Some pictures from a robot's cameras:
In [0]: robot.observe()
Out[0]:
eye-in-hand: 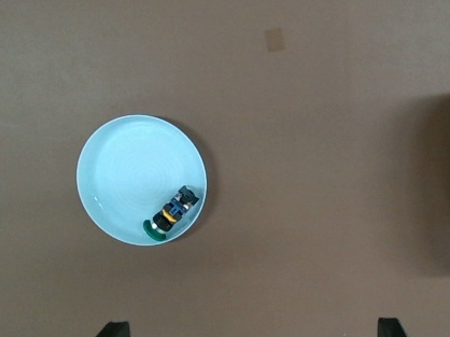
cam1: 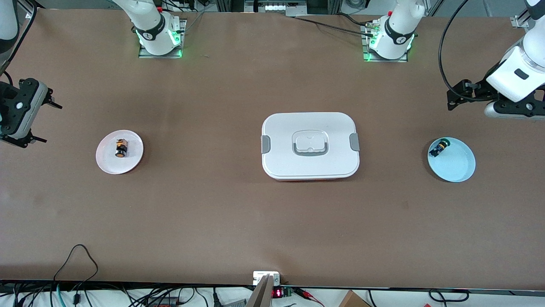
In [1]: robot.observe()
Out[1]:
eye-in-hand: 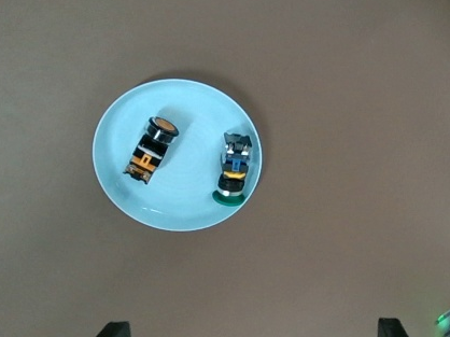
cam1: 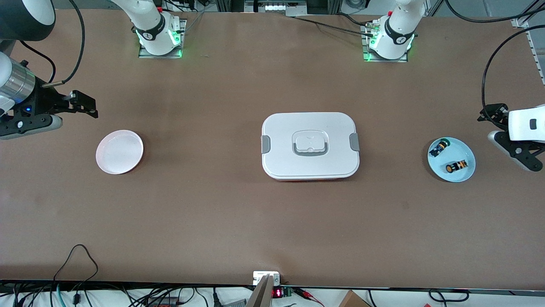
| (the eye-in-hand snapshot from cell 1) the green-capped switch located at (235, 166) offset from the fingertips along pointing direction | 11.8 in |
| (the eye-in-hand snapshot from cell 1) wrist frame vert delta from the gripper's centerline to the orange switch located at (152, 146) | 2.4 in up |
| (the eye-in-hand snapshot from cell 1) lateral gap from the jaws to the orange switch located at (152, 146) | 5.1 in to the left |
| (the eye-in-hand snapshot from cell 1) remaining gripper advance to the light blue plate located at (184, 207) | 13.6 in |
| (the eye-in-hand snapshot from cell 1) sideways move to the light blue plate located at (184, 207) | 4.4 in to the left |
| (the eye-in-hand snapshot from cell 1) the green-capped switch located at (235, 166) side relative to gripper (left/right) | left |
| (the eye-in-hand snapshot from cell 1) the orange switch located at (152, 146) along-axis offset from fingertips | 11.1 in |
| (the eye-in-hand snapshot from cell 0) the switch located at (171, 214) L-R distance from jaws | 5.6 in to the left |
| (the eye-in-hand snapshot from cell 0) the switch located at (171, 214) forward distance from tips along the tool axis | 15.6 in |
